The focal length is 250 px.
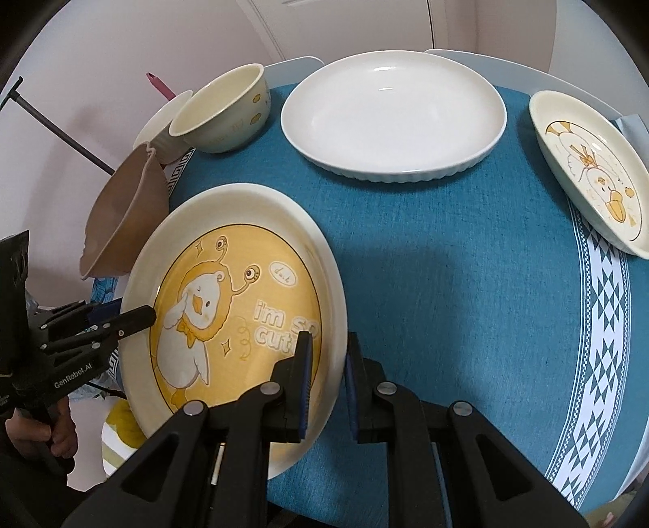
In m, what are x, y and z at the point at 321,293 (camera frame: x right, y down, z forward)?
(-0.001, 0.009, 0.125)

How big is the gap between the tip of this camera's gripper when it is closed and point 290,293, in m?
0.04

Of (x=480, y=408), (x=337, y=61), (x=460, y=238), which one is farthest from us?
(x=337, y=61)

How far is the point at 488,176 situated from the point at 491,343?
116 mm

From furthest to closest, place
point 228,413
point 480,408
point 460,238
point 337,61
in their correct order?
point 337,61 → point 460,238 → point 480,408 → point 228,413

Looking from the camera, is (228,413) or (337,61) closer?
(228,413)

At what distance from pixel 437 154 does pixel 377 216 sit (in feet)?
0.22

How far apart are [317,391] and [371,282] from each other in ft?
0.24

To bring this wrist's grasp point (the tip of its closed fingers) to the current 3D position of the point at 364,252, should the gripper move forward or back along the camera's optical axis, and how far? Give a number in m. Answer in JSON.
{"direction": "forward", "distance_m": 0.029}

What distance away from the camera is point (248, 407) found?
6.5 centimetres

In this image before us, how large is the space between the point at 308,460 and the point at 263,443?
0.11 m

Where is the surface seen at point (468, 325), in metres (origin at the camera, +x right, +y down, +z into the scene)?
(0.084, 0.029, 0.126)

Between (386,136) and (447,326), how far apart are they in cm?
14.8

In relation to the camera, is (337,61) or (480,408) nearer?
(480,408)

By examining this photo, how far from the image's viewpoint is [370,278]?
153mm

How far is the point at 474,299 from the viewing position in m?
0.13

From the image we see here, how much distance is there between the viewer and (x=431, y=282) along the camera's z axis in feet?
0.46

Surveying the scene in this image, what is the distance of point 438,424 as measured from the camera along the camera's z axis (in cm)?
6.2

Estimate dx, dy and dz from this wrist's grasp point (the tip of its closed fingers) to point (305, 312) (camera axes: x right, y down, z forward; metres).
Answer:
(-0.011, -0.016, 0.010)

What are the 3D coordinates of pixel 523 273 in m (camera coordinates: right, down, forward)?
(0.126, -0.002, 0.120)

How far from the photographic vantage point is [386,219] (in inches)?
6.27

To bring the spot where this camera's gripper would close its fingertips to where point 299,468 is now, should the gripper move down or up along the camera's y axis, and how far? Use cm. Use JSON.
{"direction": "down", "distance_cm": 9.3}

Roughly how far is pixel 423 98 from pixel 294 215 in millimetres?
175

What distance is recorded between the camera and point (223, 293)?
6.41 inches

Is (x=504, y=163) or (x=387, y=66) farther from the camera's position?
(x=387, y=66)

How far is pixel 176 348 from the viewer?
6.36 inches

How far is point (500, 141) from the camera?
145 mm
